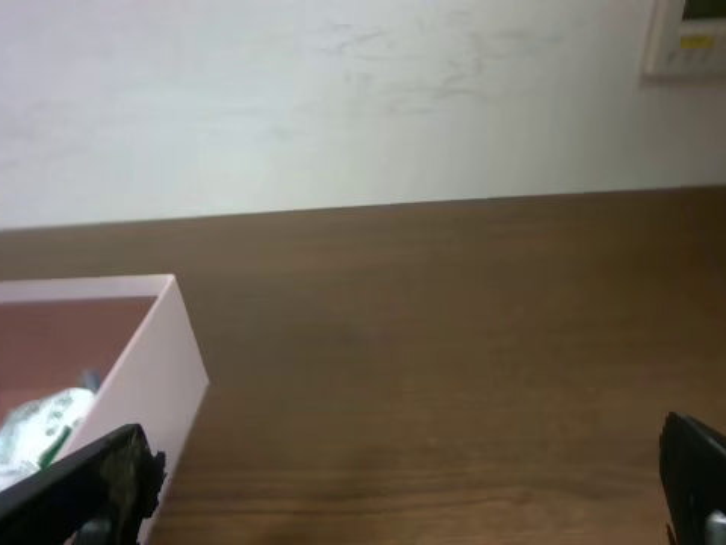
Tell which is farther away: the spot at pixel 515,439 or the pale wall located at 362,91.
The pale wall located at 362,91.

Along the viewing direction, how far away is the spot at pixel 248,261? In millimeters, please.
Roughly 525 mm.

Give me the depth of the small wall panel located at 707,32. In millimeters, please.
Roughly 509 mm.

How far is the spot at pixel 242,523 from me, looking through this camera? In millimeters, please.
Roughly 266 mm.

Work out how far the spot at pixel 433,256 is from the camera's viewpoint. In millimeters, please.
Roughly 506 mm.

